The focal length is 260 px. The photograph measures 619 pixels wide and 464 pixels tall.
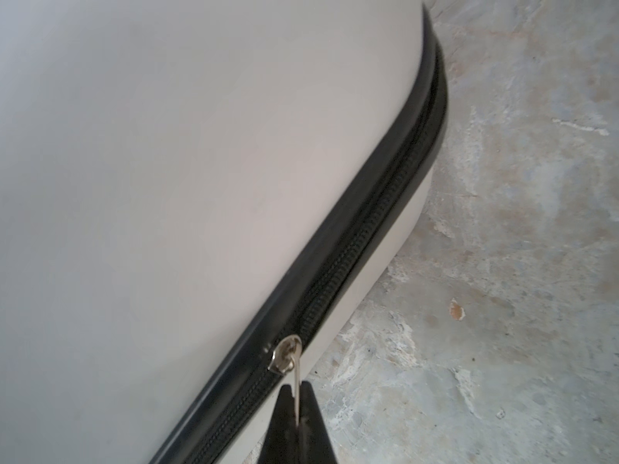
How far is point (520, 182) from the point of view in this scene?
7.04 inches

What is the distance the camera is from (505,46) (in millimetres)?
210

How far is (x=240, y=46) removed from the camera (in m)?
0.062

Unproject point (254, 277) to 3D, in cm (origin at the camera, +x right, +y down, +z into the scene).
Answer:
(-1.5, 1.2, 6.9)

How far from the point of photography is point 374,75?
73 millimetres

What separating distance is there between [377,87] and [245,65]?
0.035 metres

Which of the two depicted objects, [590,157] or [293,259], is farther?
[590,157]

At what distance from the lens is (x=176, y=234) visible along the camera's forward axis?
5.9cm

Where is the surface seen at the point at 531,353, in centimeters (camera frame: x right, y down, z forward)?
(12.3, 6.4, 15.0)

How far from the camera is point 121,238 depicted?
0.183ft

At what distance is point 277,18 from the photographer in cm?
6.4

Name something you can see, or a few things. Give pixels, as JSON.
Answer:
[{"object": "silver slider", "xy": [284, 360]}, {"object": "black zipper band", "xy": [381, 224]}]

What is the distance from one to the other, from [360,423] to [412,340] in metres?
0.062

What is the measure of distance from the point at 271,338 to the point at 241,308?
0.014 m

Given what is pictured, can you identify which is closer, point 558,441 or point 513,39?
point 558,441

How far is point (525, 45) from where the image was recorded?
0.205m
